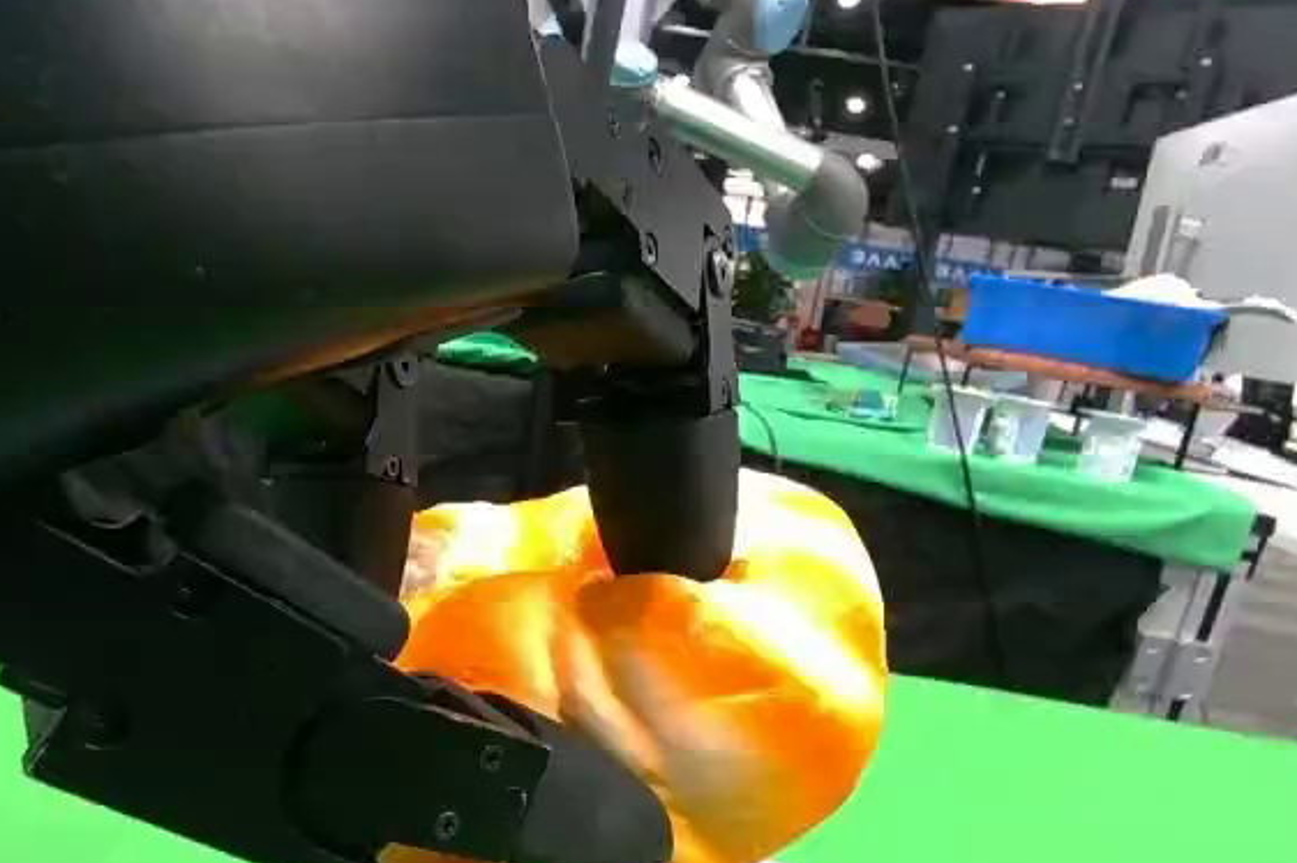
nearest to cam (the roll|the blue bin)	The roll.
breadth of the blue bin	75 millimetres.
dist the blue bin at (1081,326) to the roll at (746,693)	904 millimetres.
